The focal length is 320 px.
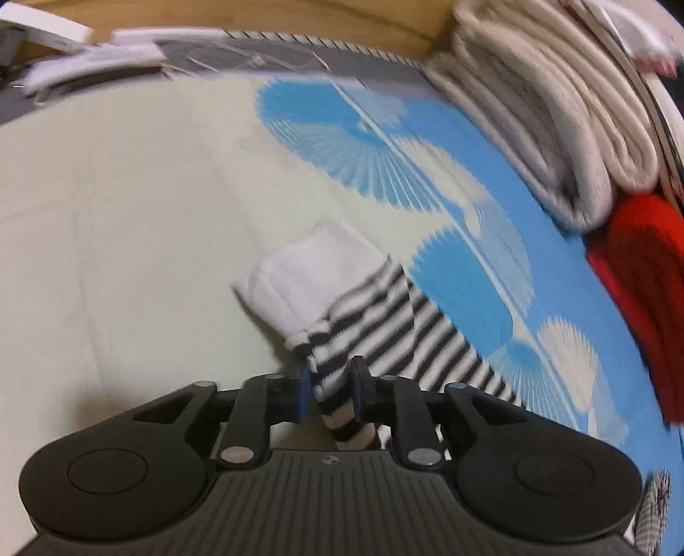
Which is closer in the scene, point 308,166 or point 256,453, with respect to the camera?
point 256,453

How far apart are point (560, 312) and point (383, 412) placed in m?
0.398

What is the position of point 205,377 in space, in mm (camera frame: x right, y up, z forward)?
(-76, -53, 172)

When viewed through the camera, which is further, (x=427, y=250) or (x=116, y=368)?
(x=427, y=250)

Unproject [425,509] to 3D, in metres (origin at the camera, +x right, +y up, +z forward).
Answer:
(0.016, -0.039, 0.045)

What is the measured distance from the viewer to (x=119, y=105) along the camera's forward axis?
0.250 meters

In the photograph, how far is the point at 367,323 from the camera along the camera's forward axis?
0.632ft

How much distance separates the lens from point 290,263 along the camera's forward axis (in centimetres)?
20.4

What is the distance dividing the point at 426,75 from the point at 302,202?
63.5 centimetres

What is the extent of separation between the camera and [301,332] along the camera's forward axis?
17.6 cm

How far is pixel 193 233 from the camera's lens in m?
0.216

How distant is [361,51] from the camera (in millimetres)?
566

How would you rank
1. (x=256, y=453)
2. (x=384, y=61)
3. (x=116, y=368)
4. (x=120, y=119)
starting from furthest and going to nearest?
(x=384, y=61), (x=120, y=119), (x=116, y=368), (x=256, y=453)

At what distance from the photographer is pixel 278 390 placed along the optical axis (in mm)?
101

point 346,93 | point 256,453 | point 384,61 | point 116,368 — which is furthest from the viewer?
point 384,61

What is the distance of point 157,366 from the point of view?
0.163 meters

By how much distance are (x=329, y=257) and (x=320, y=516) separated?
0.179 m

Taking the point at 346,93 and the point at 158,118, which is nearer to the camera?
the point at 158,118

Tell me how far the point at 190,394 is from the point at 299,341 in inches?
3.47

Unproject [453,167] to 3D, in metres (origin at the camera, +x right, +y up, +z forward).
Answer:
(0.175, 0.177, 0.428)

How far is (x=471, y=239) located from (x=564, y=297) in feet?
0.672

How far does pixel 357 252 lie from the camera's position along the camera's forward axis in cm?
22.0

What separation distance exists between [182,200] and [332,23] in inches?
21.64
